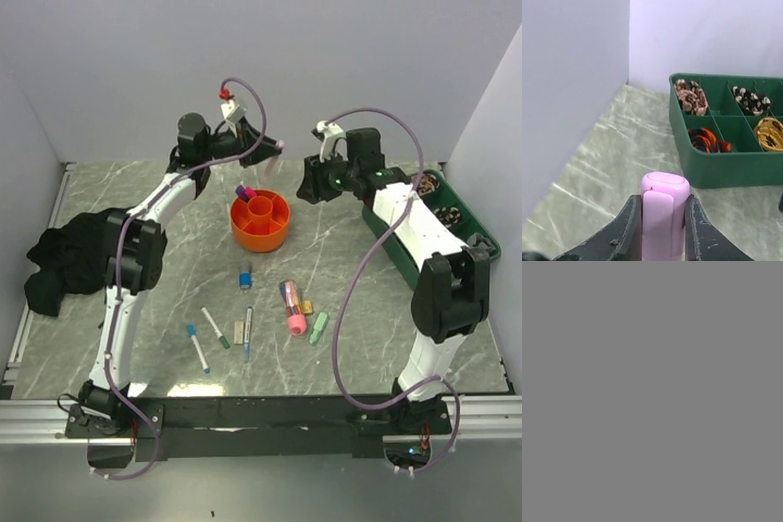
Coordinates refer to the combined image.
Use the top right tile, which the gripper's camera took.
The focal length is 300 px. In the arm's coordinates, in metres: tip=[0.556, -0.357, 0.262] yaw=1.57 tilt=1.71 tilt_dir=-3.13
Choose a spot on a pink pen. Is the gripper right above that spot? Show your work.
Pink pen: pixel (664, 193)
Where the gripper would land: (668, 203)
Gap right in the image: about -0.002 m
Gap up in the image: about -0.012 m, ignoring height (the point only appears above the landing spot because of the viewpoint)
Image right, in the arm's axes = (cos(yaw), sin(yaw)) = (cos(1.57), sin(1.57)) = (0.001, 1.000)
Image up, in the arm's axes = (-sin(yaw), cos(yaw)) = (-1.000, 0.001)
Move = gap right * image right + gap up * image up = -0.002 * (0.001, 1.000) + (-0.012) * (-1.000, 0.001) = (0.012, -0.002) m
Target = tip + move = (0.556, -0.357) + (0.012, -0.002) = (0.568, -0.359) m
Length of the move = sqrt(0.012^2 + (-0.002)^2) = 0.012 m
Lined up (within 0.02 m)? 0.012 < 0.02, so yes
